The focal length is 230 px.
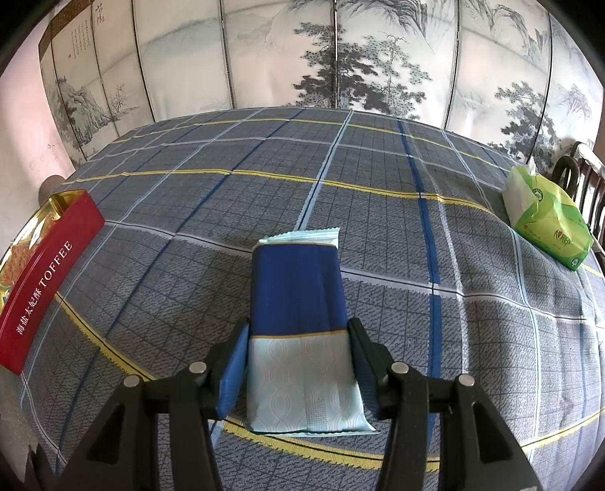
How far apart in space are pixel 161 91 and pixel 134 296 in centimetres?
128.5

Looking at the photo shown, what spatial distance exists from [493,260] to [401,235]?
0.299ft

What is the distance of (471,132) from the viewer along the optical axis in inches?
29.87

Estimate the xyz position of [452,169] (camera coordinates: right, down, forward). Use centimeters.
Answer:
(21.4, -11.3, 27.2)

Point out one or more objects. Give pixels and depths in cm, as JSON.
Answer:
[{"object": "blue packet", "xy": [299, 302], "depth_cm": 11.6}]

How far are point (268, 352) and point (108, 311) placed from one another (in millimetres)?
138

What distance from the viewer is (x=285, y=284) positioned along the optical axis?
0.402ft

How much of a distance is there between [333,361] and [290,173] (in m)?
0.201

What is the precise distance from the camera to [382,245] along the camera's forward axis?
16.9 cm

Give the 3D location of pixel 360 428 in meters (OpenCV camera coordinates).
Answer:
(0.026, 0.079, 0.076)

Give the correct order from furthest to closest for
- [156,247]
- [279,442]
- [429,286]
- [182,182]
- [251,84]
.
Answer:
[251,84] → [182,182] → [156,247] → [429,286] → [279,442]

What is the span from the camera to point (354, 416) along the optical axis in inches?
3.11

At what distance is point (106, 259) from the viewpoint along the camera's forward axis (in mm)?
167

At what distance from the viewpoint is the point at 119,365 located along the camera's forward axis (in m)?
0.101

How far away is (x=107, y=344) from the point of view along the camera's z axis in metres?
0.110

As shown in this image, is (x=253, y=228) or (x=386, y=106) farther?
(x=386, y=106)

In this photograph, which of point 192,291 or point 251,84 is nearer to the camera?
point 192,291

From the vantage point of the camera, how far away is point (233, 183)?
0.777 feet
